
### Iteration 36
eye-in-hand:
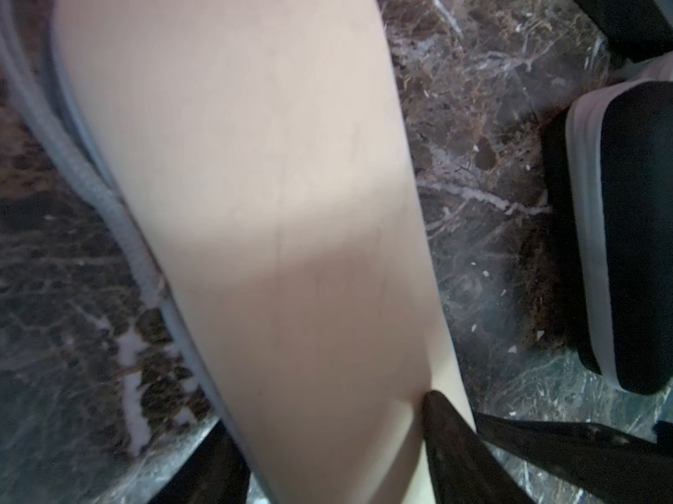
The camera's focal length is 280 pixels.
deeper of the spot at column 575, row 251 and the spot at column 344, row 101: The spot at column 575, row 251.
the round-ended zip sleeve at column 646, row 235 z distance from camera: 152 mm.
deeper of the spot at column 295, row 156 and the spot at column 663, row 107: The spot at column 663, row 107.

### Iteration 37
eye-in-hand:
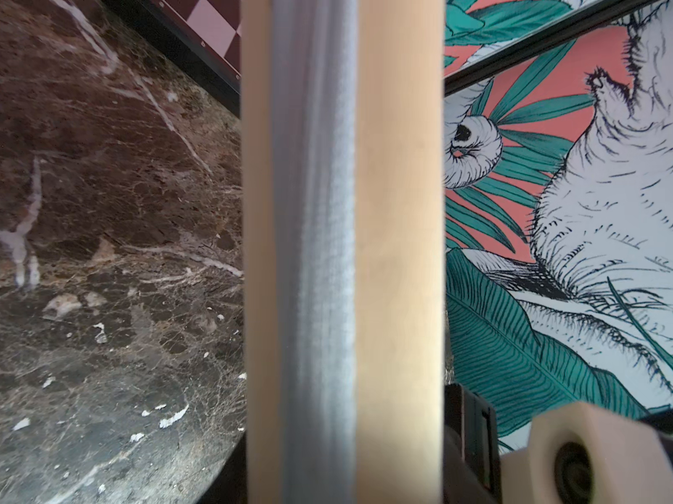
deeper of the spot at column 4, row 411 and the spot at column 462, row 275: The spot at column 462, row 275.
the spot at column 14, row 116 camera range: 161 mm.
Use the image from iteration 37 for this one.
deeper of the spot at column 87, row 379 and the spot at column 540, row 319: The spot at column 540, row 319.
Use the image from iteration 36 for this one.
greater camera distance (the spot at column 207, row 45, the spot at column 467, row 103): The spot at column 467, row 103.
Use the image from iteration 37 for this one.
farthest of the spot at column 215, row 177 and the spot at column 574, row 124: The spot at column 574, row 124.
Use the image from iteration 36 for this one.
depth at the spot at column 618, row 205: 149 mm.
